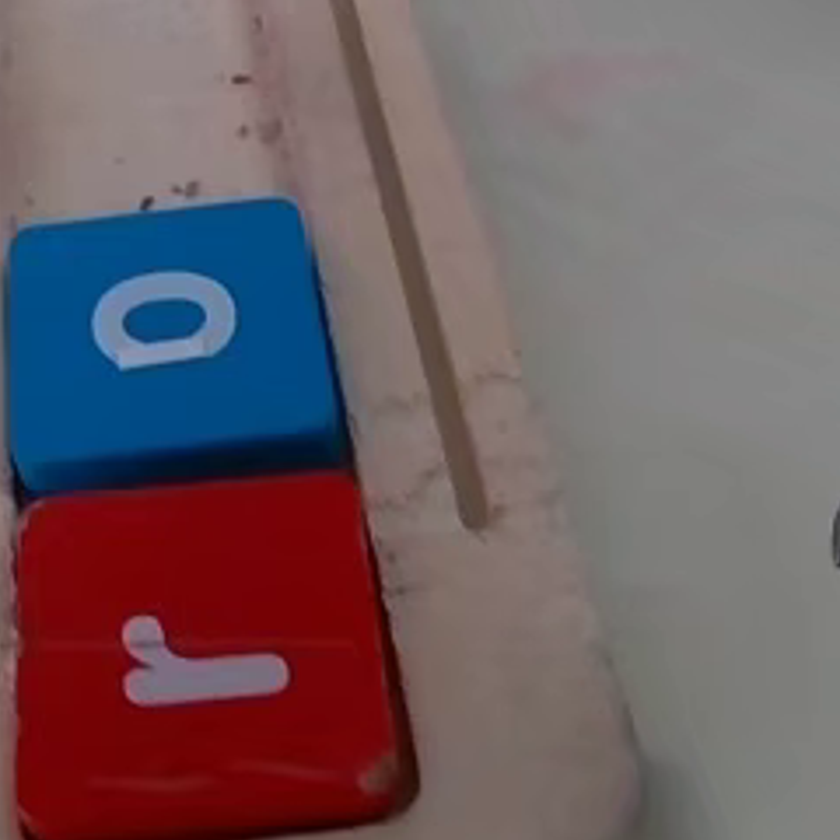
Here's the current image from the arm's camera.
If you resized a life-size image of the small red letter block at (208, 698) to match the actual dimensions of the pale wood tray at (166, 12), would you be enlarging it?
Yes.
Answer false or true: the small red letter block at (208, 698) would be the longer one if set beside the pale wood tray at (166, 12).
False.
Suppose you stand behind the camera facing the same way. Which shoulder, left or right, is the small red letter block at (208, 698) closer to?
Left.
